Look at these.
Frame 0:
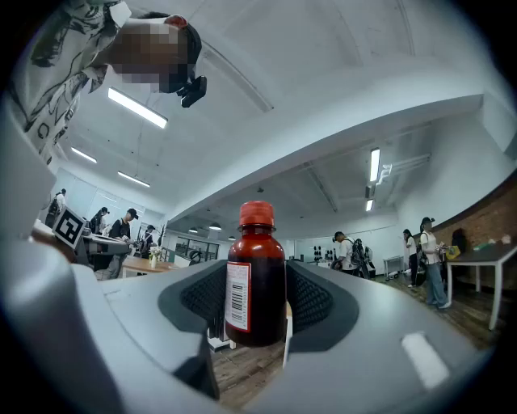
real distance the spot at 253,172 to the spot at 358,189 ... 4.54 meters.
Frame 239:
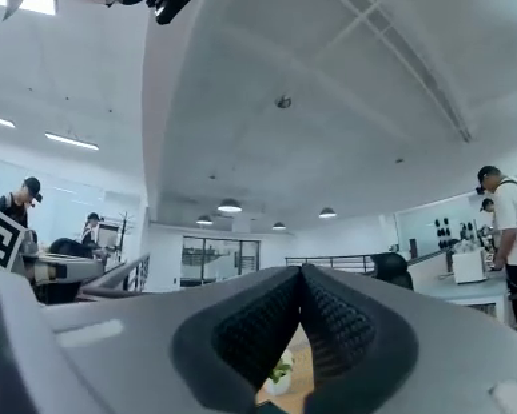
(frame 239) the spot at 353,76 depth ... 2.29 meters.
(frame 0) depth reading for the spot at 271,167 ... 1.37 meters.
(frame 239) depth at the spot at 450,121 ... 2.62 meters.
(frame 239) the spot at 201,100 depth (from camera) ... 3.12 meters.
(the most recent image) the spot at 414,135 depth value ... 3.49 meters.
